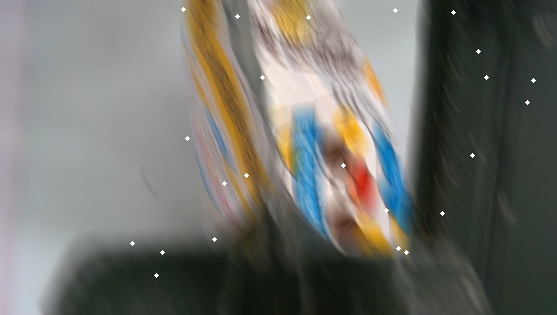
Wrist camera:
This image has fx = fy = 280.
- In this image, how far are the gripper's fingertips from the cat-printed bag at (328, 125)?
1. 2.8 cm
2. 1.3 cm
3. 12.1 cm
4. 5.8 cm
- 4
